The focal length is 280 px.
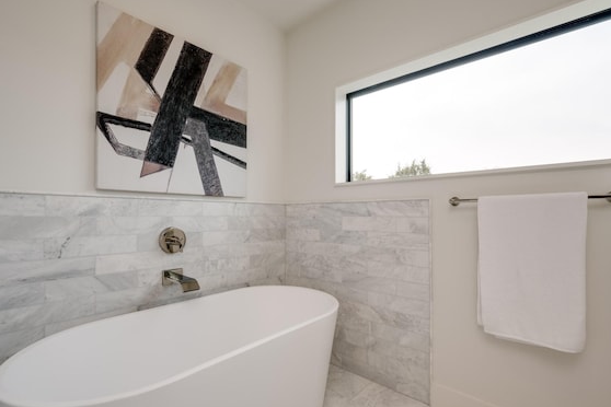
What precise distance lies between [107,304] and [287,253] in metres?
1.33

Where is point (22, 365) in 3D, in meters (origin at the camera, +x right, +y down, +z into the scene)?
(-1.00, 0.58, 0.90)

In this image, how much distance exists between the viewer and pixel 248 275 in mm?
2082

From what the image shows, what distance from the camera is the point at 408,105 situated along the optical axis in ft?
6.76

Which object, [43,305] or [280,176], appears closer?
[43,305]

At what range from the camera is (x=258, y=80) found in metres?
2.26

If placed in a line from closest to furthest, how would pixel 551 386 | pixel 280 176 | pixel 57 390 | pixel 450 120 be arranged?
pixel 57 390, pixel 551 386, pixel 450 120, pixel 280 176

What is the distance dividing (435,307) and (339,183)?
101cm

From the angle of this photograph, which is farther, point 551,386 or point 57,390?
point 551,386

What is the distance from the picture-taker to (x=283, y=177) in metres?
2.42

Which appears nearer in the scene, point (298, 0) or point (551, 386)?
point (551, 386)

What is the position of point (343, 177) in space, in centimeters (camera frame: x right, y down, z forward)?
(29, -20, 225)

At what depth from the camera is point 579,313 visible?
1.24 m

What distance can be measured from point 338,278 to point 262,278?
61 centimetres

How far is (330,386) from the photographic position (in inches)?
71.0

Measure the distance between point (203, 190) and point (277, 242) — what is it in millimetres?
789

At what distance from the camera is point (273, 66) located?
238 cm

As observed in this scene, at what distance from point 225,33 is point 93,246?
1664 millimetres

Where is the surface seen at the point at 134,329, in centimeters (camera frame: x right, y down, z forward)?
(-88, 65, 134)

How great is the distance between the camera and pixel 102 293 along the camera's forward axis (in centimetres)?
137

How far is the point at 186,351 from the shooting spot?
1514 millimetres

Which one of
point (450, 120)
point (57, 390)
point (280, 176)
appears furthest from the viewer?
point (280, 176)

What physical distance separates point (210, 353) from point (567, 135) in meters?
2.24
